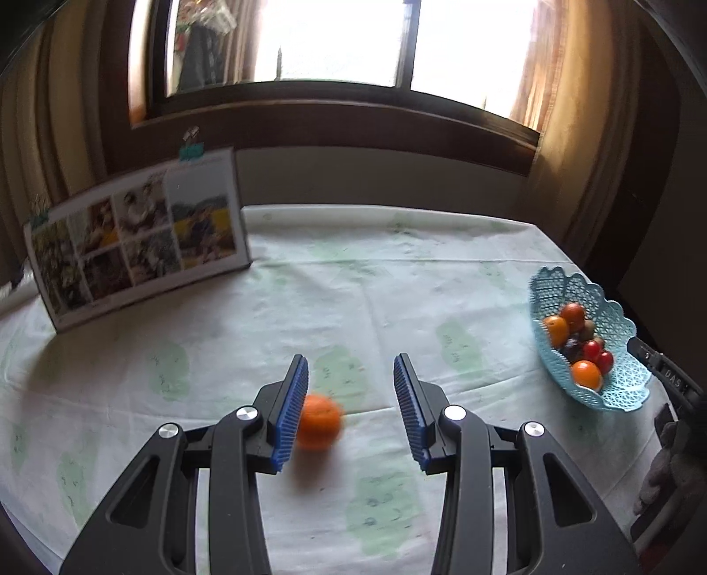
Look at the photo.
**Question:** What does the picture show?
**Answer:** Two black gripper fingers reach toward an orange fruit on a cloth-covered table, with a basket of fruit on the right, a photo board on the left and a window behind.

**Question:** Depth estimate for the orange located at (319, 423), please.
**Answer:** 14.8 cm

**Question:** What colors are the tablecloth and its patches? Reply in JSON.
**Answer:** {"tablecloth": "white", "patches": "green"}

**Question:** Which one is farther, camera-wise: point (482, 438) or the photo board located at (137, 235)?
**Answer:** the photo board located at (137, 235)

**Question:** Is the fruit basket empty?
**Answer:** No, it holds fruit.

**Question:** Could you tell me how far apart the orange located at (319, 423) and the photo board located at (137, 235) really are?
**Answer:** 26.7 cm

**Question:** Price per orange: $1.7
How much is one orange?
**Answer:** One orange costs $1.7.

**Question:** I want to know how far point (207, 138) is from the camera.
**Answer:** 51.0 cm

